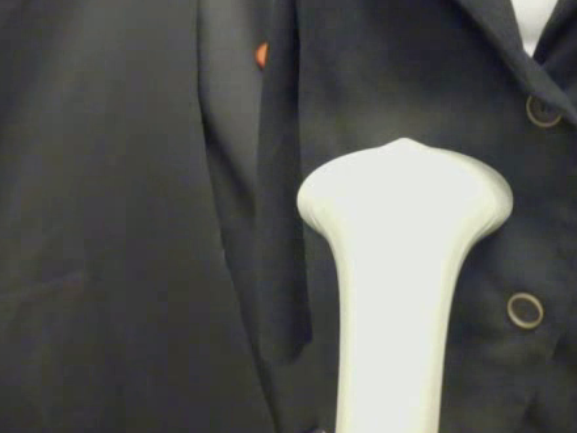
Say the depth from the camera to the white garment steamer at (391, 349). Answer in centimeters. Around 11.9 cm.
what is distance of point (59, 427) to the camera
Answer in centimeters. Around 82.2 cm.
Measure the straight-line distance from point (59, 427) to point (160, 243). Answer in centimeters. Around 60.7 cm.
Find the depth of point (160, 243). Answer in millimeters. Around 900 mm.
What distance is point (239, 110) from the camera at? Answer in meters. Around 0.859 m.
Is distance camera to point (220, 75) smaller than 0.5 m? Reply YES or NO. NO.
